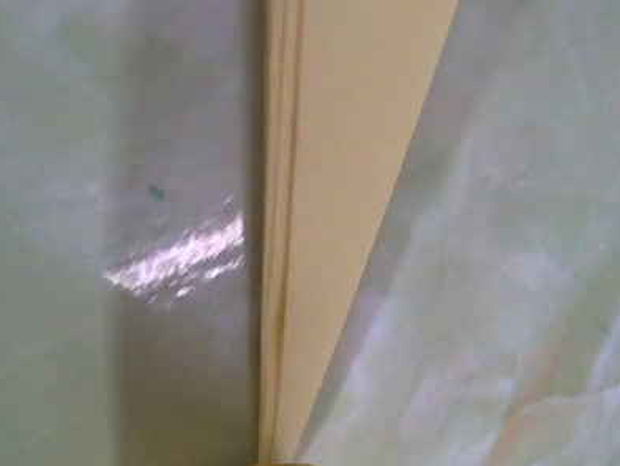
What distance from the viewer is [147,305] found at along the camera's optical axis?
7.2 cm

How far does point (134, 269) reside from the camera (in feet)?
0.23

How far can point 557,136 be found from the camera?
11.9 cm

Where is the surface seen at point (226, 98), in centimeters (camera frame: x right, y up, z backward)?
(-1.0, 1.6, -7.3)

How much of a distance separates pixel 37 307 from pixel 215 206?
0.077 ft

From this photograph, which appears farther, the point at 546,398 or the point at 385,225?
the point at 546,398

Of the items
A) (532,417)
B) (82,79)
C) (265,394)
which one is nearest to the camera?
(82,79)

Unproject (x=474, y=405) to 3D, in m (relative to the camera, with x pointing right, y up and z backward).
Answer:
(0.032, -0.034, -0.123)

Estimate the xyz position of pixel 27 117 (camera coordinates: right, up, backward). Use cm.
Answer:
(-2.8, 1.1, -5.9)

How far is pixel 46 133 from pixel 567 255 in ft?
0.35

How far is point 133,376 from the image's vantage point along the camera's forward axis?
73 mm

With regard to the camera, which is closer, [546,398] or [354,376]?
[354,376]

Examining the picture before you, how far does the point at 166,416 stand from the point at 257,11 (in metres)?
0.05

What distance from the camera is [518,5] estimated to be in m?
0.10

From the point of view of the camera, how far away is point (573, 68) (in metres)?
0.12

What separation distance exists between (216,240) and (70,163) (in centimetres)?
2.1

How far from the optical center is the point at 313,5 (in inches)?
3.18

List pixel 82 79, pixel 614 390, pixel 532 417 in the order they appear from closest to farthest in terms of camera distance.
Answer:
pixel 82 79
pixel 532 417
pixel 614 390

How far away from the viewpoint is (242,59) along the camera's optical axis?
7.3 cm

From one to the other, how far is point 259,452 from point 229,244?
3.4cm

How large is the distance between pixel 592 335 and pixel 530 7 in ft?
0.27

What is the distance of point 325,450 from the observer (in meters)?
0.10

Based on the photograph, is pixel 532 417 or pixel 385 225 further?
pixel 532 417
